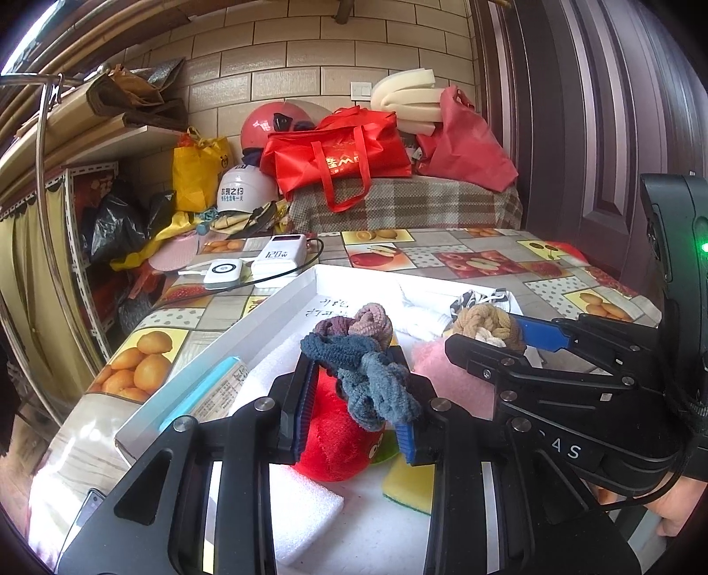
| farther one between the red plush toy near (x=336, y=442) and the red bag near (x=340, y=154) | the red bag |
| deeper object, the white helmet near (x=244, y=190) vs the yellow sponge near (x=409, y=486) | the white helmet |
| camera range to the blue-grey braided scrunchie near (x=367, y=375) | 9.4 cm |
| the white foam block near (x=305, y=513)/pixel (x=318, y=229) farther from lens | pixel (x=318, y=229) |
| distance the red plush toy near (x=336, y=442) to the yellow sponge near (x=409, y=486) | 4.5 cm |
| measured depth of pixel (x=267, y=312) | 26.4 cm |
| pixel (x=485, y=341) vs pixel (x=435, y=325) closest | pixel (x=485, y=341) |
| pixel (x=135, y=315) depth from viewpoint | 70.9 cm |
